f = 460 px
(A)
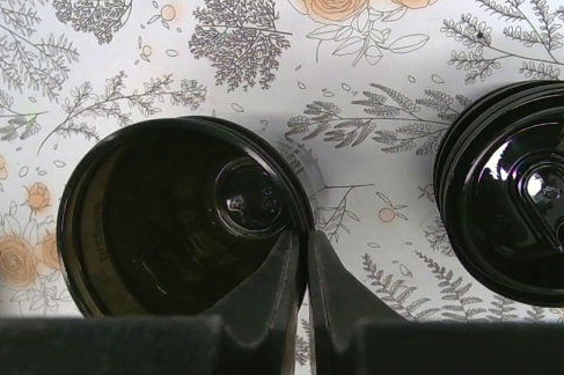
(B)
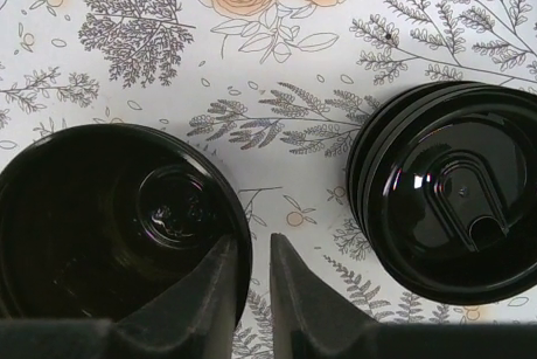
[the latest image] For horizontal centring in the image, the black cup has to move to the right.
